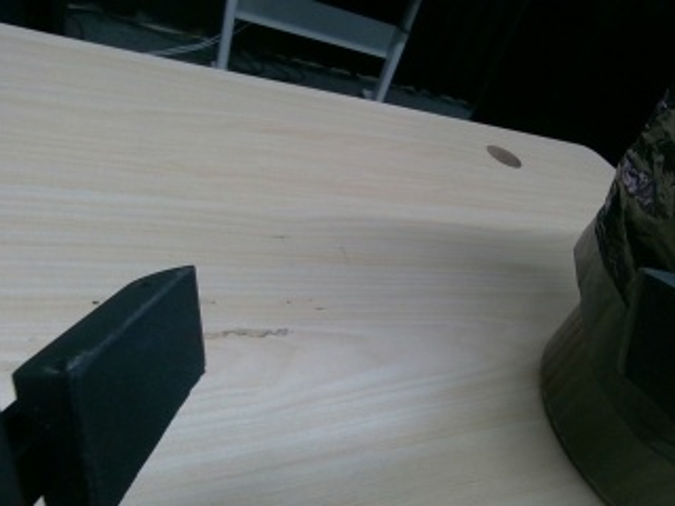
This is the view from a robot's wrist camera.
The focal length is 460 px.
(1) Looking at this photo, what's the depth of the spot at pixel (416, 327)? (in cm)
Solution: 29.9 centimetres
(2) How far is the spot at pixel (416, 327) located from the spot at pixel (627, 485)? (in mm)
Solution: 143 millimetres
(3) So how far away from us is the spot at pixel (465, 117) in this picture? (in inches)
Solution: 101.3 inches
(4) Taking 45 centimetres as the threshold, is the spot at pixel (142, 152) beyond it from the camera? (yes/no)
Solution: no
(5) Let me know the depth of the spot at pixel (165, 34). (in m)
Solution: 2.152 metres
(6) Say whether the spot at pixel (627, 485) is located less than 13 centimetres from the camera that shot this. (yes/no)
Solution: no
